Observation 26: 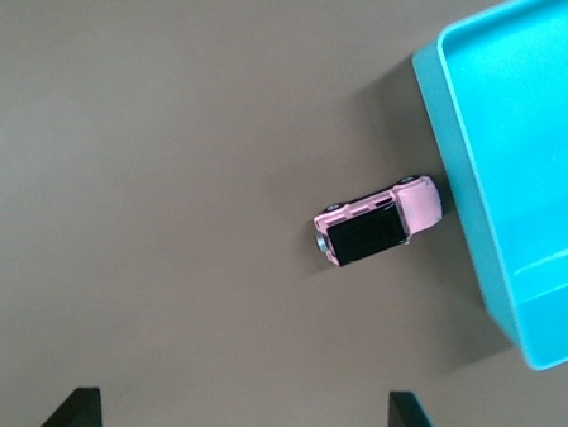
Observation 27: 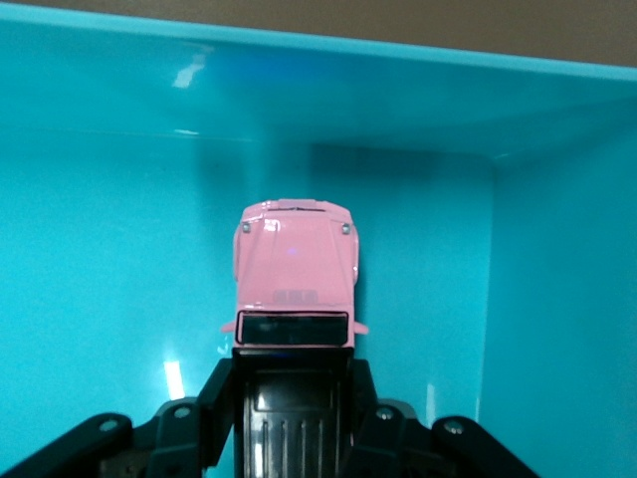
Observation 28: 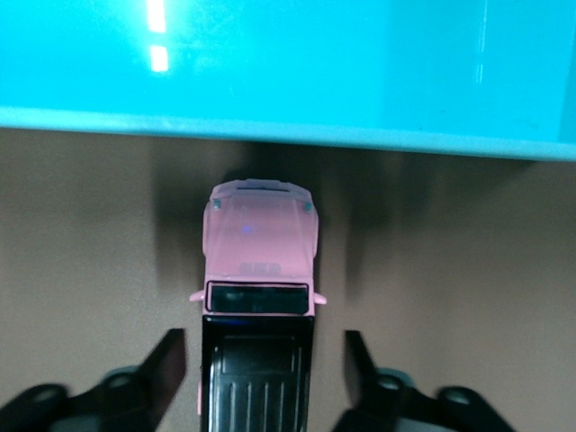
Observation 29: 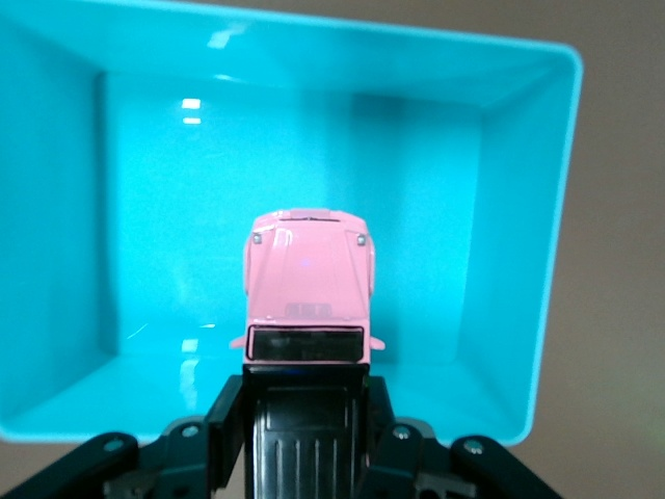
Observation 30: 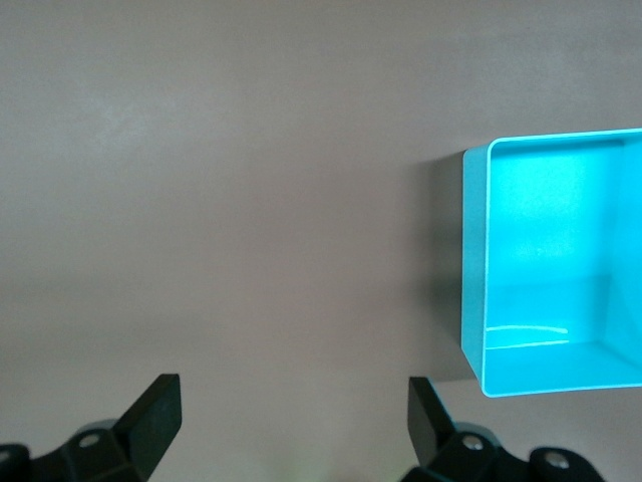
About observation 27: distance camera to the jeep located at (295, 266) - 16.2 cm
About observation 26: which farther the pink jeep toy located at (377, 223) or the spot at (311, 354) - The spot at (311, 354)
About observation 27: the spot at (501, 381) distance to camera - 23.8 cm
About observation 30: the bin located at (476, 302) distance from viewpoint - 49.3 cm
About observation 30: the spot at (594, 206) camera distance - 54.3 cm
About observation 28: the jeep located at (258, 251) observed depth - 16.5 cm
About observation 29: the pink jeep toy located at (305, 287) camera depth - 15.8 cm
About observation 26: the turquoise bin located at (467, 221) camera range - 49.5 cm
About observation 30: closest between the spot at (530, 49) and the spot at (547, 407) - The spot at (530, 49)
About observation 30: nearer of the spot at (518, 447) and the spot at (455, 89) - The spot at (455, 89)
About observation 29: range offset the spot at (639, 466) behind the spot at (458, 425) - 10.8 cm
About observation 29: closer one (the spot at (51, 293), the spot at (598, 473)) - The spot at (51, 293)
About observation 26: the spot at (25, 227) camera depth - 49.5 cm
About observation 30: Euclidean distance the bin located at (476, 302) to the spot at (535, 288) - 13.9 cm
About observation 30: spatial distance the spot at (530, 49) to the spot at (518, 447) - 60.1 cm
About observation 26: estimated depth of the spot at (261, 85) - 48.0 cm
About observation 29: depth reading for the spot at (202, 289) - 32.3 cm
